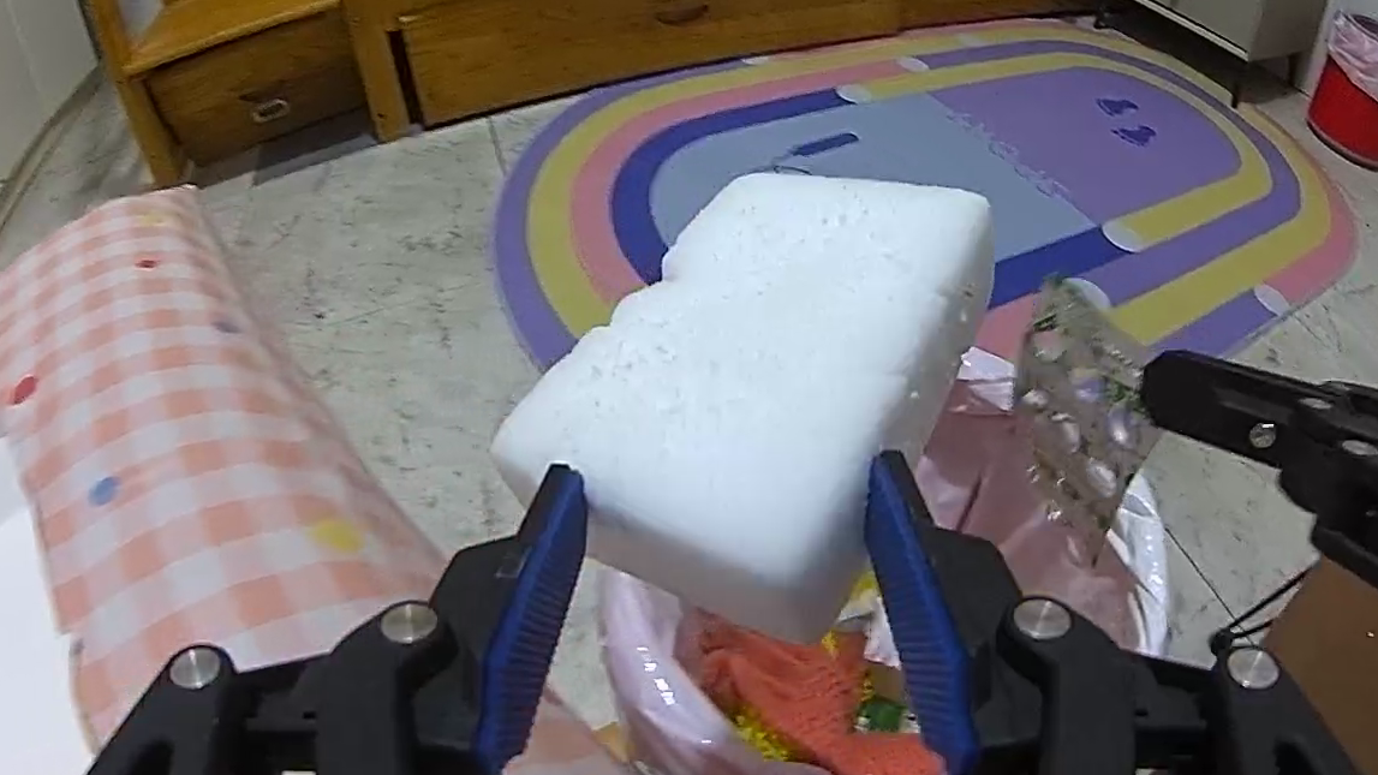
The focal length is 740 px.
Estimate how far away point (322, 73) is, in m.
1.12
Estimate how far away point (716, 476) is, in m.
0.11
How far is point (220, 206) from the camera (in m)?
1.04
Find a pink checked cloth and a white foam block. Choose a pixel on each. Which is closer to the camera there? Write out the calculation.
Pink checked cloth: pixel (208, 504), depth: about 16.5 cm
White foam block: pixel (801, 335), depth: about 13.2 cm
Depths: 13.2 < 16.5
Closer to the camera: white foam block
